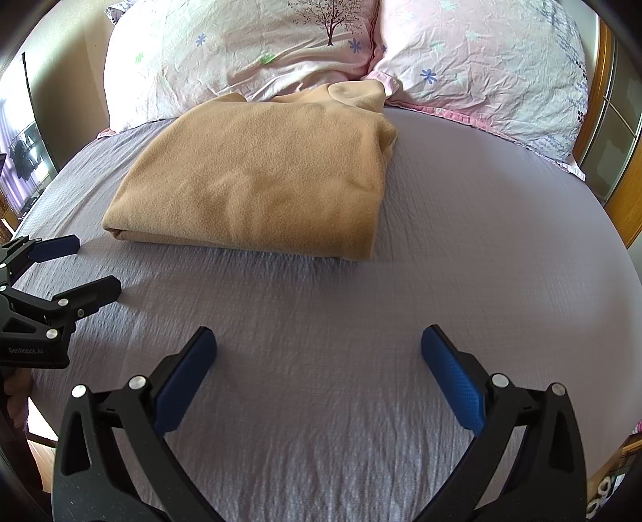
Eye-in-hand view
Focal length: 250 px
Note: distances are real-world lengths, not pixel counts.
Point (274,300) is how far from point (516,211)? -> 25.0 centimetres
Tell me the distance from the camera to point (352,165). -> 13.8 centimetres
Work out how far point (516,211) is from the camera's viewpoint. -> 19.3 centimetres
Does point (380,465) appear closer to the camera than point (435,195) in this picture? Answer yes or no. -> Yes
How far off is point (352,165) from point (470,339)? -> 12.8 centimetres
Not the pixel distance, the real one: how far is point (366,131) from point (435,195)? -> 9.2 centimetres
